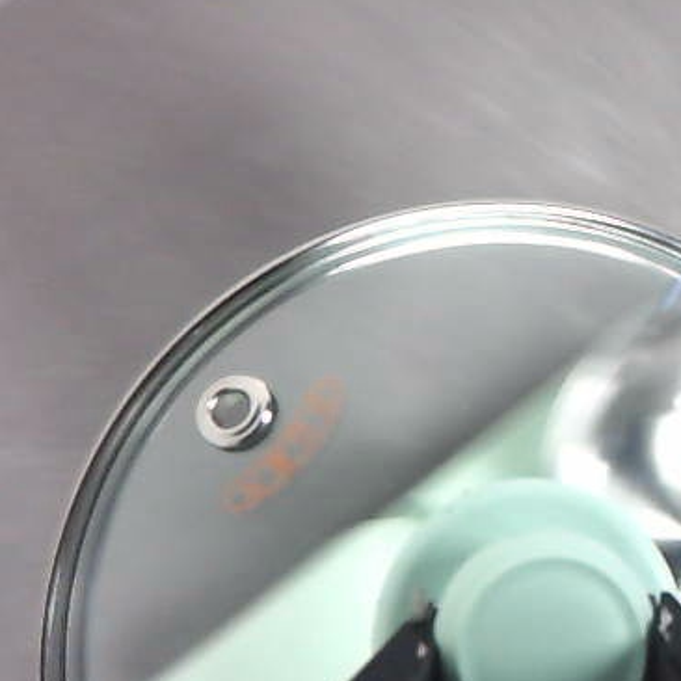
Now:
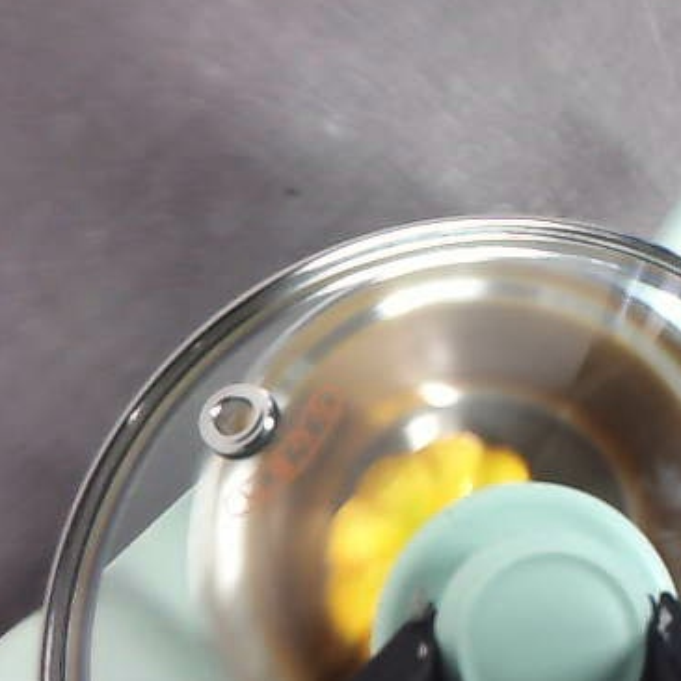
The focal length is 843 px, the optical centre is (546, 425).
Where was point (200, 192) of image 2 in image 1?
hidden
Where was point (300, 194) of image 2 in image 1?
hidden
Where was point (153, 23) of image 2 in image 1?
[449, 65]
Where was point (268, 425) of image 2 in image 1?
moved
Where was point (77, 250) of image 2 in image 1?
hidden
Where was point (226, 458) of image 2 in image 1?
moved
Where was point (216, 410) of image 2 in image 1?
moved
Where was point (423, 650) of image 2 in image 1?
on the gripper
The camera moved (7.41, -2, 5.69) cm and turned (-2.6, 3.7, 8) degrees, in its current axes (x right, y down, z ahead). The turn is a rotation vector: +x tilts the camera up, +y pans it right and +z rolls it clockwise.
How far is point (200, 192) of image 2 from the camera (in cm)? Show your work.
Match in image 1: hidden, so can't triangulate
Estimated depth ≈ 39.0 cm
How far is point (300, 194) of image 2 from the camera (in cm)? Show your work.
Match in image 1: hidden, so can't triangulate
Estimated depth ≈ 39.6 cm
